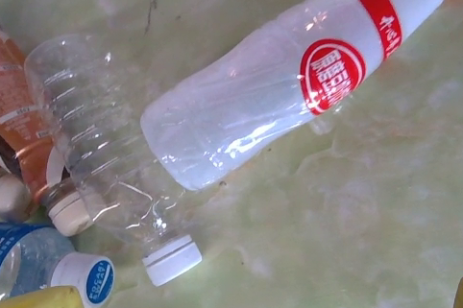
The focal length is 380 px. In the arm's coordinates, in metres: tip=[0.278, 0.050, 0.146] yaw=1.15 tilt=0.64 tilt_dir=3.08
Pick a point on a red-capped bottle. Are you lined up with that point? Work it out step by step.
Red-capped bottle: pixel (287, 96)
Spot straight below the gripper: (324, 249)
Gap right in the image ≈ -0.010 m
Gap up in the image ≈ 0.081 m
Image right, in the arm's axes = (cos(yaw), sin(yaw)) = (cos(1.15), sin(1.15)) = (0.408, 0.913)
Image up, in the arm's axes = (-sin(yaw), cos(yaw)) = (-0.913, 0.408)
Move = gap right * image right + gap up * image up = -0.010 * (0.408, 0.913) + 0.081 * (-0.913, 0.408) = (-0.078, 0.024) m
Goal = tip + move = (0.278, 0.050) + (-0.078, 0.024) = (0.200, 0.074) m
Distance to move = sqrt((-0.078)^2 + 0.024^2) = 0.082 m
Lined up (within 0.02 m)? 0.082 >= 0.02, so no
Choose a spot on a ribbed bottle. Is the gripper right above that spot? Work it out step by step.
Ribbed bottle: pixel (106, 154)
Spot straight below the gripper: (324, 249)
Gap right in the image ≈ -0.119 m
Gap up in the image ≈ 0.057 m
Image right, in the arm's axes = (cos(yaw), sin(yaw)) = (cos(1.15), sin(1.15)) = (0.408, 0.913)
Image up, in the arm's axes = (-sin(yaw), cos(yaw)) = (-0.913, 0.408)
Move = gap right * image right + gap up * image up = -0.119 * (0.408, 0.913) + 0.057 * (-0.913, 0.408) = (-0.101, -0.085) m
Goal = tip + move = (0.278, 0.050) + (-0.101, -0.085) = (0.177, -0.035) m
Distance to move = sqrt((-0.101)^2 + (-0.085)^2) = 0.132 m
Lined up (within 0.02 m)? 0.132 >= 0.02, so no
